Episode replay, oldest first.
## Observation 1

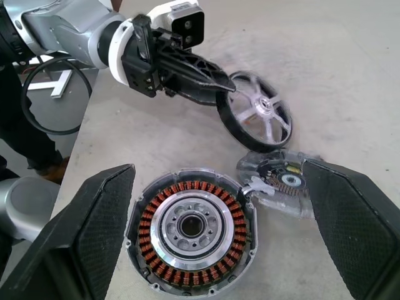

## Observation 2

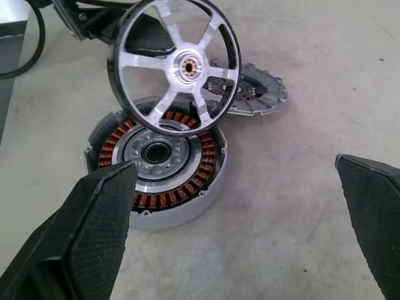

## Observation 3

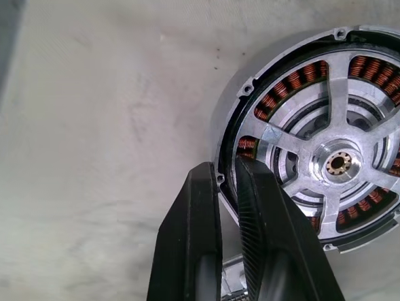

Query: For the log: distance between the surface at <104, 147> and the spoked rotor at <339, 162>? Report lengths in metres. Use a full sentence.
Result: From the surface at <104, 147> to the spoked rotor at <339, 162> it is 0.114 metres.
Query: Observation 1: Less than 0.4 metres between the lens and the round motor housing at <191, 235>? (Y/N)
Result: Y
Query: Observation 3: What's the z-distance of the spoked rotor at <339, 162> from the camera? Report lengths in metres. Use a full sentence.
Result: The spoked rotor at <339, 162> appears at a camera distance of 0.106 metres.
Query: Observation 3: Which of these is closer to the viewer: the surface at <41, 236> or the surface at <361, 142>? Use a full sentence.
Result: Between the surface at <41, 236> and the surface at <361, 142>, the one closer to the camera is the surface at <361, 142>.
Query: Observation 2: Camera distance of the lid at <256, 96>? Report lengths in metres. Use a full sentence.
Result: The lid at <256, 96> lies at roughly 0.230 metres from the camera.
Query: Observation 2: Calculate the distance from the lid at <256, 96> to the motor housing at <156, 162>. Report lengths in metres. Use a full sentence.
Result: The actual distance between the lid at <256, 96> and the motor housing at <156, 162> is close to 0.095 metres.
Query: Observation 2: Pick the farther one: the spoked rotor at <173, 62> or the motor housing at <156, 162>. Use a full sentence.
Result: Looking at the spoked rotor at <173, 62> and the motor housing at <156, 162>, the one further back is the motor housing.
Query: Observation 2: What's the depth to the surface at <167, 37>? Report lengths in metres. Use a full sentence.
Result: Along the camera's viewing axis, the surface at <167, 37> is 0.161 metres out.
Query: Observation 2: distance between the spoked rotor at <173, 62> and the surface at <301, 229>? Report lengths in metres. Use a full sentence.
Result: A straight line from the spoked rotor at <173, 62> to the surface at <301, 229> would be 0.128 metres long.
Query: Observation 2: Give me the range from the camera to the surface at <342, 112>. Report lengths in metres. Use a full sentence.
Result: In camera coordinates, the surface at <342, 112> has a depth of 0.235 metres.
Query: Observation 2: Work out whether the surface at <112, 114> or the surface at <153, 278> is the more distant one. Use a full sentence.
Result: Between the surface at <112, 114> and the surface at <153, 278>, the object deeper in the scene is the surface at <112, 114>.
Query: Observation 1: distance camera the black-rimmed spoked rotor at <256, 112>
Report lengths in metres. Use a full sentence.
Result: Judging by eye, the black-rimmed spoked rotor at <256, 112> is 0.244 metres from the camera.
